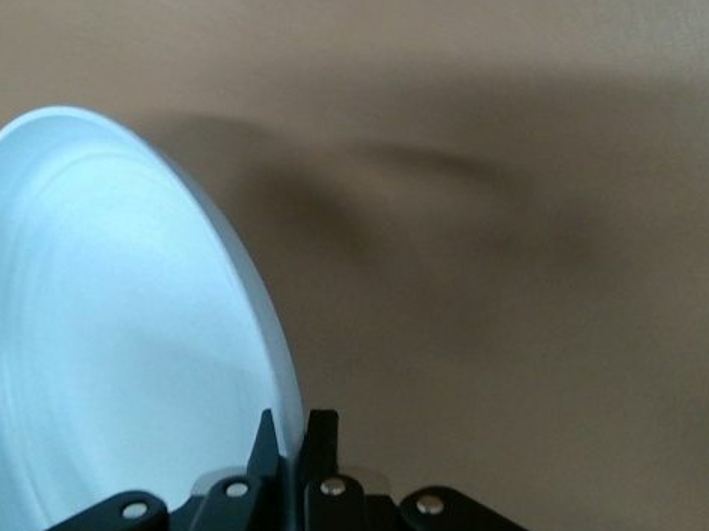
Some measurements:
At what distance from the camera does the blue plate located at column 101, row 333 appear? 21.4 centimeters
Give an estimate of the distance between the spot at pixel column 166, row 489 and the spot at pixel column 381, row 485. 9.5 centimeters
What's the depth of the spot at pixel column 381, row 485 in this frame? 15.6 centimeters
